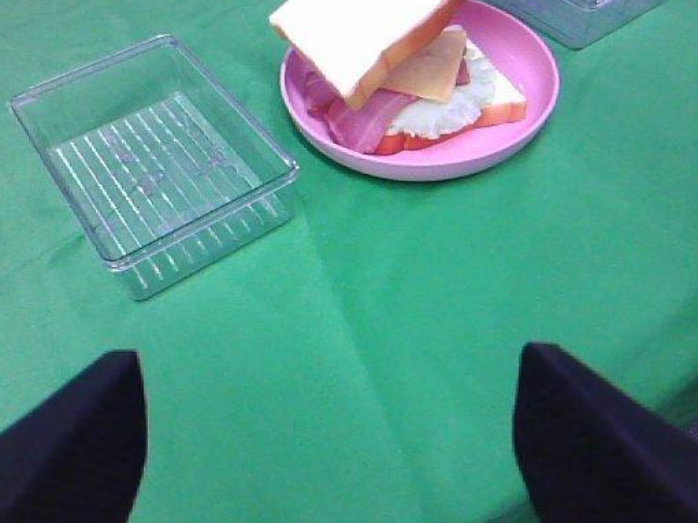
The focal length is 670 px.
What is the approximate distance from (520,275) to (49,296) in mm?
300

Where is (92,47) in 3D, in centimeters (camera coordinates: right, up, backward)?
(-23.0, 19.2, -59.0)

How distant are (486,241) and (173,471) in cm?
23.8

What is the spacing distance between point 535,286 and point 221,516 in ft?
0.746

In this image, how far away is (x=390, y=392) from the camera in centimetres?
38.8

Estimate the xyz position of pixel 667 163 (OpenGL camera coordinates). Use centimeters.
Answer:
(22.6, 7.0, -48.9)

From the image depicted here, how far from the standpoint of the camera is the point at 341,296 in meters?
0.426

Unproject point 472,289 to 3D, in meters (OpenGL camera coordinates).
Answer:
(0.078, -0.017, -0.428)

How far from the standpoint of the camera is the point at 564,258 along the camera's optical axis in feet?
1.450

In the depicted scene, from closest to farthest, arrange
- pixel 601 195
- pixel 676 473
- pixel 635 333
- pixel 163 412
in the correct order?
pixel 676 473, pixel 163 412, pixel 635 333, pixel 601 195

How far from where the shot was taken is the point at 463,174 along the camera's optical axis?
47.2 cm

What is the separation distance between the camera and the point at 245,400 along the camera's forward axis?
1.266ft

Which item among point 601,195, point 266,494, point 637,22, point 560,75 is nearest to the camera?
point 266,494

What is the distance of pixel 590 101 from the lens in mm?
531

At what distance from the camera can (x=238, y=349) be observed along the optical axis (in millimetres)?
405

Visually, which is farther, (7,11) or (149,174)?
(7,11)

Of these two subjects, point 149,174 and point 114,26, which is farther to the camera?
point 114,26

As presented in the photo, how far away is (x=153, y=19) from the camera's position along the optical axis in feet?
2.010

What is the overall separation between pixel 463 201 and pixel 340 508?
221mm

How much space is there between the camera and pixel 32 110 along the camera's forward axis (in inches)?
19.09

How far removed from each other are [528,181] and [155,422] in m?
0.295

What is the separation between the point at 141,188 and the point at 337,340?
191mm
